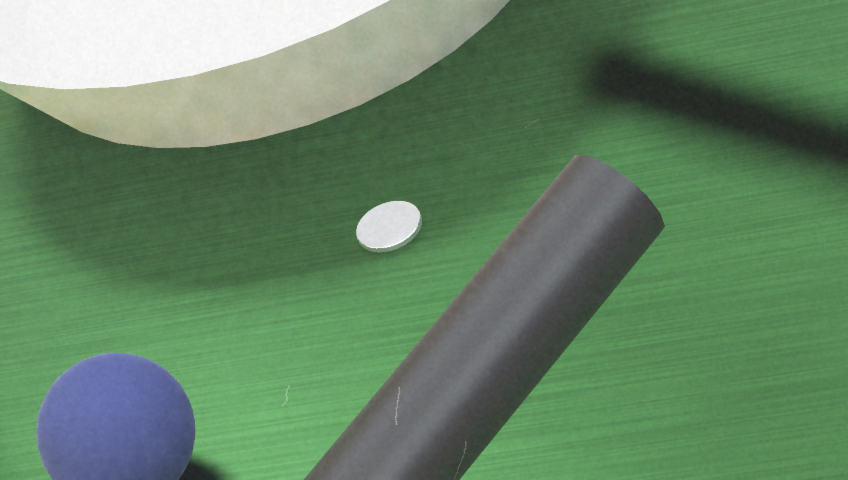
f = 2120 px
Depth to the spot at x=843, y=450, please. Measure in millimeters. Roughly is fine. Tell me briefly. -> Close to 487 millimeters.
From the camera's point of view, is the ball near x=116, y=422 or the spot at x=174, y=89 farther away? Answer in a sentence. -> The spot at x=174, y=89 is further.
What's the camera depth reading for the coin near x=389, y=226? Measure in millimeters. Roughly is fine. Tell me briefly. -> Around 591 millimeters.
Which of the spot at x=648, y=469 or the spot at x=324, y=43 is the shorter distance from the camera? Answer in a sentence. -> It's the spot at x=648, y=469.
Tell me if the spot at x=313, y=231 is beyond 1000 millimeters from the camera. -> No.
